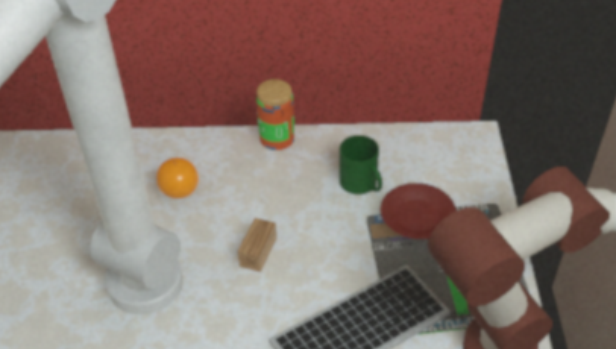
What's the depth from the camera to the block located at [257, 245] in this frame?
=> About 5.1 feet.
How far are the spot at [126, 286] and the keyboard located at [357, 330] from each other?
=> I get 1.4 feet.
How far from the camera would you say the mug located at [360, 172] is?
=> I'd say 5.5 feet.
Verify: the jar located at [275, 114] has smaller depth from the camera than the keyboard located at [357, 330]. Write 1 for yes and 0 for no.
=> 0
